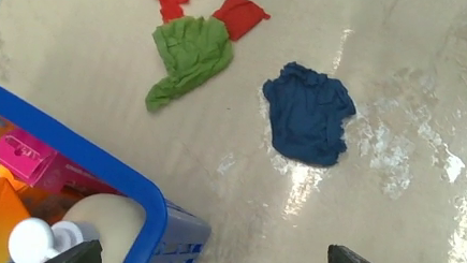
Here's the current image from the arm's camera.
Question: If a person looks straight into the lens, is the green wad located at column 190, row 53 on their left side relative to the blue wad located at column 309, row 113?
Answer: no

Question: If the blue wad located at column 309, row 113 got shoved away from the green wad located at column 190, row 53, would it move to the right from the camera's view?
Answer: yes

